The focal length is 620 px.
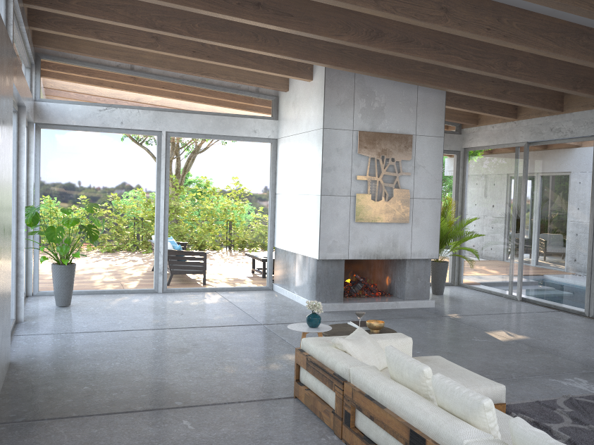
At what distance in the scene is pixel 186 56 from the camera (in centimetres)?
879

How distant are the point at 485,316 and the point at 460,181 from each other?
3.86m

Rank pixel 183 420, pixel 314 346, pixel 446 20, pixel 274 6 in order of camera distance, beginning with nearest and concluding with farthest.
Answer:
pixel 183 420 → pixel 314 346 → pixel 446 20 → pixel 274 6

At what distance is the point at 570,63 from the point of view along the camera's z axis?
827cm

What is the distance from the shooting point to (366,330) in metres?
5.91

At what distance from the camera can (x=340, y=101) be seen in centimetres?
911

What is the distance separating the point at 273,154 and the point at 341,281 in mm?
2845

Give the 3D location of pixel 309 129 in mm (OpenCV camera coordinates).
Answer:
(194, -1414, 9542)

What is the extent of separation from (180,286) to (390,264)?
139 inches

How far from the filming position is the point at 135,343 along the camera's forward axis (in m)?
6.92

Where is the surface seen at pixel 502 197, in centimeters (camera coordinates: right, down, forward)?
(370, -45, 1123)

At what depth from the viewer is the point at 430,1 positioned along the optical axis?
6.18 meters

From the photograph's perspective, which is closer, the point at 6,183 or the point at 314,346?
the point at 314,346

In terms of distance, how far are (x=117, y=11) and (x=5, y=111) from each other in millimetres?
2688

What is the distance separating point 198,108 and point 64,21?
2.80 meters

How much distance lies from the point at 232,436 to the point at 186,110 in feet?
23.3

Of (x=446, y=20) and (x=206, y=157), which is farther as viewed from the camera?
(x=206, y=157)

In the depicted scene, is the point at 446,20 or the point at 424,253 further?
the point at 424,253

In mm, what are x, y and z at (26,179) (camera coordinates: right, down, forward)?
(-4121, -660, 9583)

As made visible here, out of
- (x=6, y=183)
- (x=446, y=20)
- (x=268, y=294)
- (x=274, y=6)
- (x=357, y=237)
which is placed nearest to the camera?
(x=6, y=183)

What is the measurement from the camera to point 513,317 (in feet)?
30.0

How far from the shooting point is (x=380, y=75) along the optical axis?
28.4 feet

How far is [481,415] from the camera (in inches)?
128
